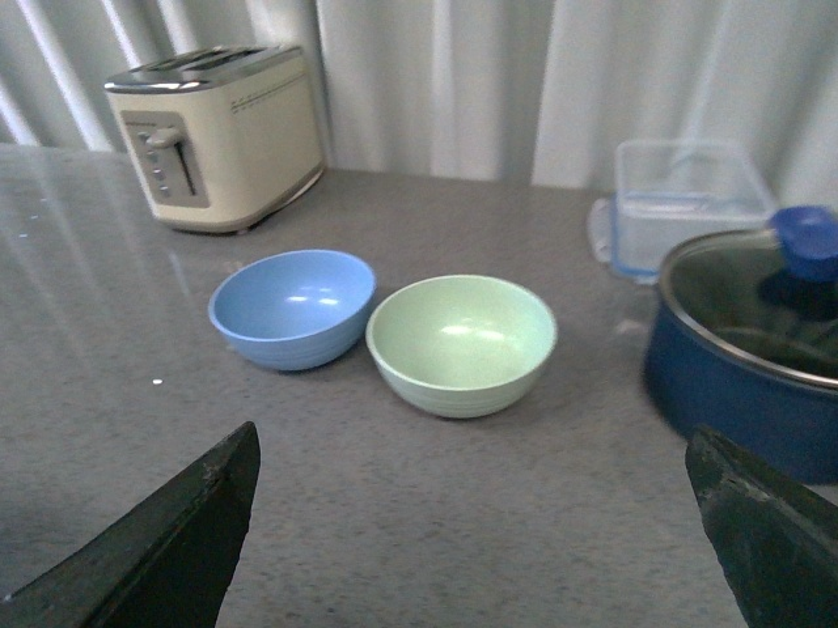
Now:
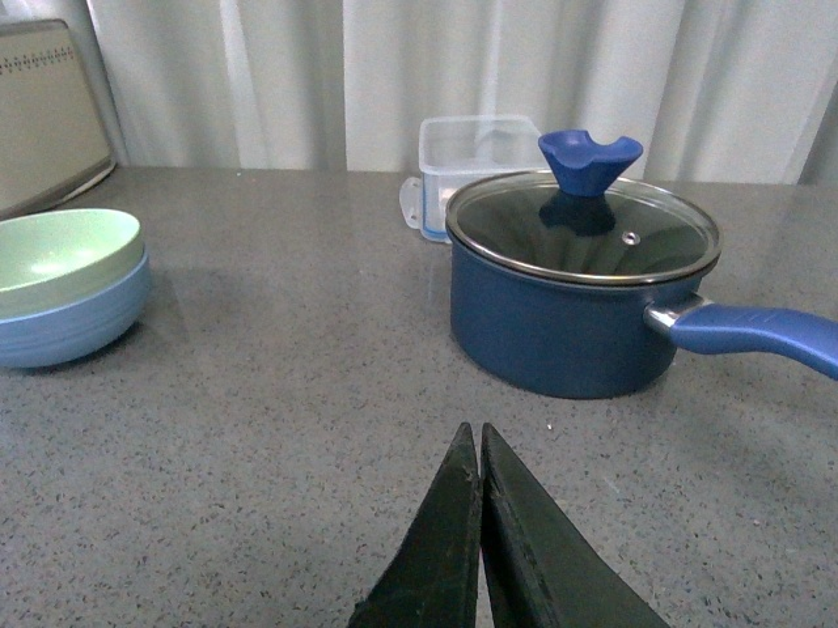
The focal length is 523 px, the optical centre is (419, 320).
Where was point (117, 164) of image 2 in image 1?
[325, 167]
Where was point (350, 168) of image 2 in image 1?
[536, 182]
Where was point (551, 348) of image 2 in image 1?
[757, 431]
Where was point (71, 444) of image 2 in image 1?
[319, 445]
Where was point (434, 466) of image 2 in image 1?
[626, 524]
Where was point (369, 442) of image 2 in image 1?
[566, 489]
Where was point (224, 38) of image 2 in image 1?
[433, 58]
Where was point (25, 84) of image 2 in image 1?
[271, 108]
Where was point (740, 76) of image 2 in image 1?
out of view
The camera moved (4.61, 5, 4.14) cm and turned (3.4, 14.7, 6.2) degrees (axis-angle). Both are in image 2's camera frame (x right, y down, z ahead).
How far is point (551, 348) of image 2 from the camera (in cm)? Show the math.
In image 1: (757, 431)
Lens distortion: small
Corrected for the turn = (757, 431) rotated by (-3.4, -14.7, -6.2) degrees = (604, 422)
Shift in y = 422 - 348 = 74 px
Pixels from centre = 422 - 320 = 102 px
Depth = (focal length * move down - pixels from centre * move ahead) / shift = (523 * 5 - 102 * 4.14) / 74 = (2615 - 422.28) / 74 = 2192.72 / 74 = 29.6 cm
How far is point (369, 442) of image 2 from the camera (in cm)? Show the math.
In image 1: (566, 489)
Lens distortion: small
Corrected for the turn = (566, 489) rotated by (-3.4, -14.7, -6.2) degrees = (448, 507)
Shift in x = 448 - 369 = 79 px
Pixels from centre = 448 - 419 = 29 px
Depth = (focal length * move right - pixels from centre * move ahead) / shift = (523 * 4.61 - 29 * 4.14) / 79 = (2411.03 - 120.06) / 79 = 2290.97 / 79 = 29.0 cm
